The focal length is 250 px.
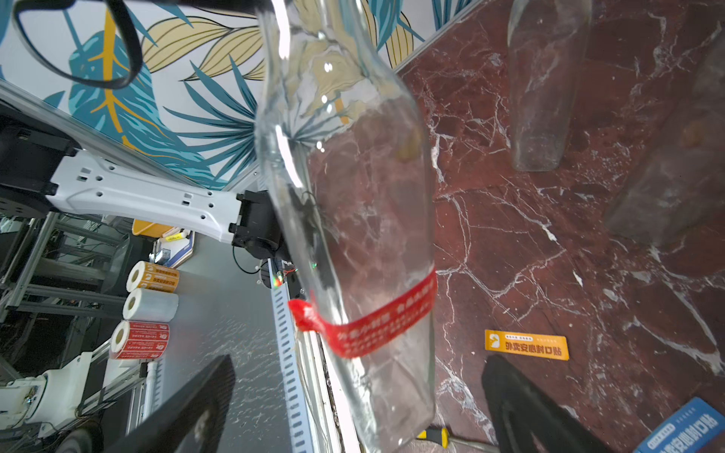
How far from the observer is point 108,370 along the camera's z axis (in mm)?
693

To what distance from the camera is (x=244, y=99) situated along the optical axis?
1.886ft

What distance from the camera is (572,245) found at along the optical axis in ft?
0.96

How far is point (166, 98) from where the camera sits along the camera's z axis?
522mm

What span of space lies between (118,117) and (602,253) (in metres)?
0.82

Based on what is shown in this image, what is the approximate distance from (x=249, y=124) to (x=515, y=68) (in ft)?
1.88

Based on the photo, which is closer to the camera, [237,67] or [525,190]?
[525,190]

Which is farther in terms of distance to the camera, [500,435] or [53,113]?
[53,113]

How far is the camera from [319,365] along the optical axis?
1.297 ft

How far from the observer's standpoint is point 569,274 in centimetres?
28.4

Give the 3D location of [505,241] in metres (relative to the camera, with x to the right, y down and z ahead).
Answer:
(0.193, 0.022, 0.328)

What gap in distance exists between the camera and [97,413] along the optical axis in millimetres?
659

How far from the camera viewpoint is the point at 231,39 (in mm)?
488

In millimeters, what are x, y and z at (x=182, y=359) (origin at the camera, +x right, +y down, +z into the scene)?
(-382, 281, 562)

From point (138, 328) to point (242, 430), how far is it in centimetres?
34.8

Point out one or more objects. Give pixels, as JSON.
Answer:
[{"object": "red label", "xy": [372, 321]}]

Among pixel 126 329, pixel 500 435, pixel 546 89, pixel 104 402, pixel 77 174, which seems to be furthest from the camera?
pixel 104 402

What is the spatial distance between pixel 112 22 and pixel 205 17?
0.458ft
